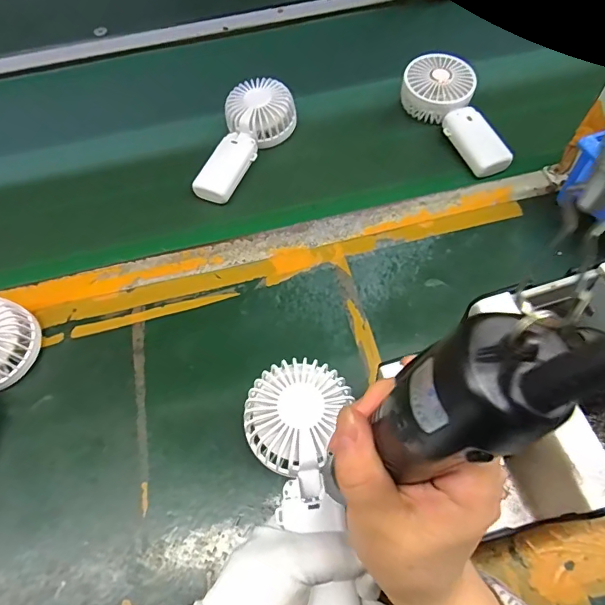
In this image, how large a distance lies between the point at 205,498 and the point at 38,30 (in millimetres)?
904

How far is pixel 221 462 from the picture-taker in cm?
37.4

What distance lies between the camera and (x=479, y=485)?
0.18 meters

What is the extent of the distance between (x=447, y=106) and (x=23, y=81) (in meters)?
0.60

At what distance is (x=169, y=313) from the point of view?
0.45 m

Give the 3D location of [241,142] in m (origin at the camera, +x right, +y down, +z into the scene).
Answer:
(-0.073, -0.193, 0.535)

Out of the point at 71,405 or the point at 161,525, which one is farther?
the point at 71,405

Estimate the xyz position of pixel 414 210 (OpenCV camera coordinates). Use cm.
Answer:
(12.5, -10.2, 49.4)

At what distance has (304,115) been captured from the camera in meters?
0.58

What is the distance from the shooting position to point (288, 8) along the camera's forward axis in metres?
0.70

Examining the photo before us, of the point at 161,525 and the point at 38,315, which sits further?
the point at 38,315

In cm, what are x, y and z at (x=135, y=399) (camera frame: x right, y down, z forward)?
(-15.4, 8.9, 40.9)

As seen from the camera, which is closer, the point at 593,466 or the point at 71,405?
the point at 593,466

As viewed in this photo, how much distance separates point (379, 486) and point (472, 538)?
44mm

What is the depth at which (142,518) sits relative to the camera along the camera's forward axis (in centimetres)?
36.0

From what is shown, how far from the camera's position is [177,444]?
0.39 m

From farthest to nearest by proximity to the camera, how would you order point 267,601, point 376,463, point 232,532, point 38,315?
point 38,315 → point 232,532 → point 267,601 → point 376,463

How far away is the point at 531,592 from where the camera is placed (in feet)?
1.04

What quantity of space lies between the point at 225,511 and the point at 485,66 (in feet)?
2.08

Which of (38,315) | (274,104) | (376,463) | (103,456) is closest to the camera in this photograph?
(376,463)

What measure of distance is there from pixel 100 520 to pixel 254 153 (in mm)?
412

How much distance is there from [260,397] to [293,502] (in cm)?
7.8

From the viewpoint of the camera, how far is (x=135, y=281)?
47.1 centimetres
